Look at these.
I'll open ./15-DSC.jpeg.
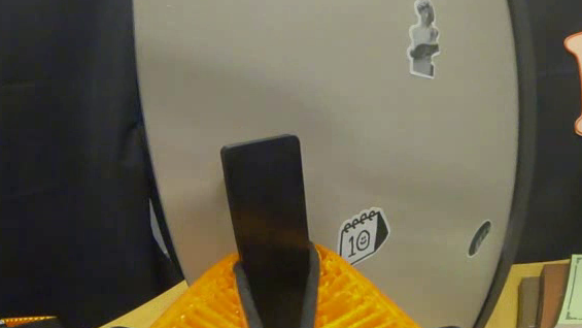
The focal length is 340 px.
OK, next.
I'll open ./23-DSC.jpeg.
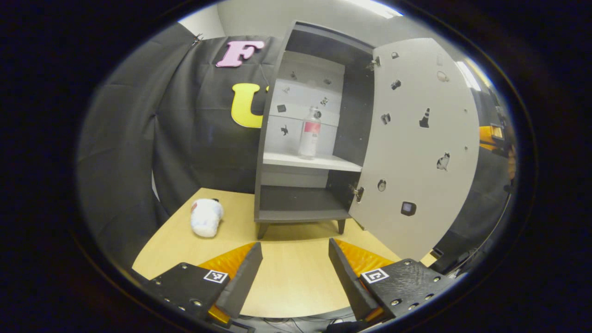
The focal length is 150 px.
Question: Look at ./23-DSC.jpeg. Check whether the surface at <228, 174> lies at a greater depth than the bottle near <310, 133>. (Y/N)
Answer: Y

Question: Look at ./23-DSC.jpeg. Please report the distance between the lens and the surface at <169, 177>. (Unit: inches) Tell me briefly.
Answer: The surface at <169, 177> is at a depth of 27.7 inches.

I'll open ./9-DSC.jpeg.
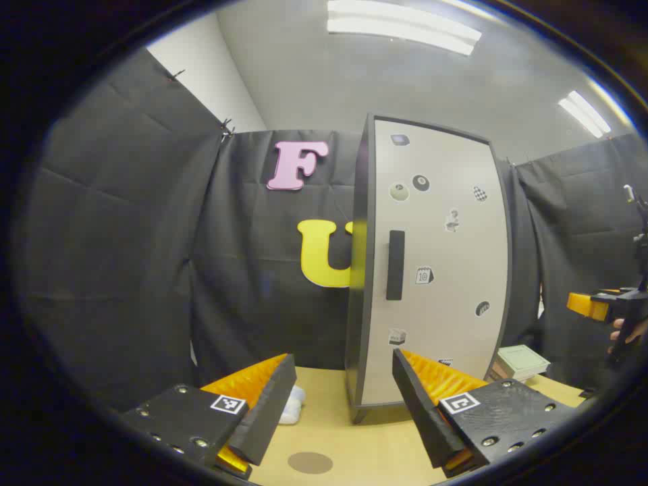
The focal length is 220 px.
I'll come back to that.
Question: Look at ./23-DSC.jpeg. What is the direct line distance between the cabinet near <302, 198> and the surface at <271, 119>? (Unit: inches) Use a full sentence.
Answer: Going straight from the cabinet near <302, 198> to the surface at <271, 119> covers 17.4 inches.

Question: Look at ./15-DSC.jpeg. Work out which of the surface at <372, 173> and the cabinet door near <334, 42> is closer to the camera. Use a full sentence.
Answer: In the depth comparison of the surface at <372, 173> and the cabinet door near <334, 42>, the closer one is the cabinet door near <334, 42>.

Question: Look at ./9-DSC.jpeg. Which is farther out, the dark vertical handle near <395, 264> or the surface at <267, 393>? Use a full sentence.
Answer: From the camera's viewpoint, the farther of the dark vertical handle near <395, 264> and the surface at <267, 393> is the dark vertical handle near <395, 264>.

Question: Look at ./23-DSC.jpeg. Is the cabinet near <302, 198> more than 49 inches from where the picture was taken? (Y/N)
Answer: N

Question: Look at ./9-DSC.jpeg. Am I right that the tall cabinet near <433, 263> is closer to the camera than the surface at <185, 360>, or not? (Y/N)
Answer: Y

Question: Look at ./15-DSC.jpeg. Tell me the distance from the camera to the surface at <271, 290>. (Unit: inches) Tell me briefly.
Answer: The surface at <271, 290> sits 5.3 inches from the camera.

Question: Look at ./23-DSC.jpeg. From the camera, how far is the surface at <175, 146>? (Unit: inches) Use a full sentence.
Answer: From where the picture was taken, the surface at <175, 146> is about 26.7 inches away.

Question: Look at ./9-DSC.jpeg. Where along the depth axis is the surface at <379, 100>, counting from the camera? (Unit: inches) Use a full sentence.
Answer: From the lens, the surface at <379, 100> is about 68.5 inches away.

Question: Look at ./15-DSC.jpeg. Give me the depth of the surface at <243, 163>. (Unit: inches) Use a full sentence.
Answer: The distance between the lens and the surface at <243, 163> is 4.8 inches.

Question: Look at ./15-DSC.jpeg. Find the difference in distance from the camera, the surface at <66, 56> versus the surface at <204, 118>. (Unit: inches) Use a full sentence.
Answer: The depth of the surface at <66, 56> exceeds that of the surface at <204, 118> by 17.3 inches.

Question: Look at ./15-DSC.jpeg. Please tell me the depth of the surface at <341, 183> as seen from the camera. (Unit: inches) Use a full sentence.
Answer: The distance from the camera to the surface at <341, 183> is 6.8 inches.

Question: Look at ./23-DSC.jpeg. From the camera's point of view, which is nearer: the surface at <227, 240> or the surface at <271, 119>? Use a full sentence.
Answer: Between the surface at <271, 119> and the surface at <227, 240>, the nearer to the camera turns out to be the surface at <227, 240>.

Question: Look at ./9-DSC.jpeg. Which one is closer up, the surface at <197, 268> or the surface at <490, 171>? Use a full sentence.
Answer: Between the surface at <197, 268> and the surface at <490, 171>, the one more in the foreground is the surface at <490, 171>.

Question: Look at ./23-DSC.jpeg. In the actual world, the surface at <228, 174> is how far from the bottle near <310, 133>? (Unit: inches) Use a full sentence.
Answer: The surface at <228, 174> and the bottle near <310, 133> sit about 23.9 inches from each other.

